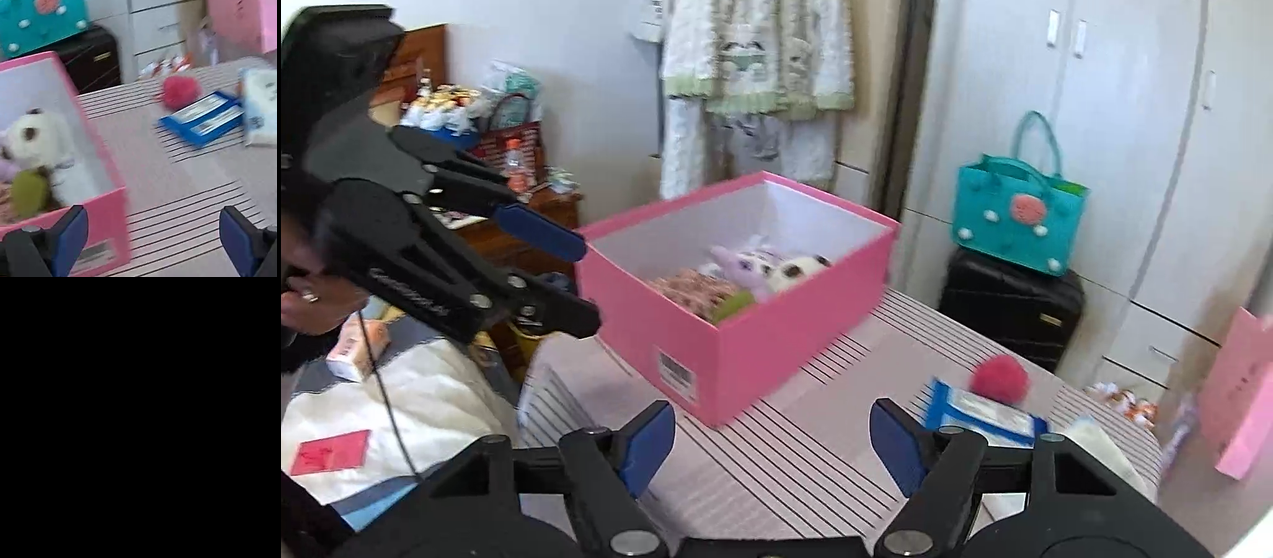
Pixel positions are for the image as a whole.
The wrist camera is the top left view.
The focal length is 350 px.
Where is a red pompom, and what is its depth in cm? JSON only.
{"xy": [180, 90], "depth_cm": 52.5}
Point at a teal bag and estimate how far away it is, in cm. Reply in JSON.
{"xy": [36, 3], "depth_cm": 94.1}
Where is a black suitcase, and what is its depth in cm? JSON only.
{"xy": [93, 59], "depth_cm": 110.5}
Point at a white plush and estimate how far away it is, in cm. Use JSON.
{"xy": [36, 133], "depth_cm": 39.9}
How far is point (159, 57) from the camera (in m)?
1.510
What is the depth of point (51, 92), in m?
0.497
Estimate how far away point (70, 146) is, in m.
0.463
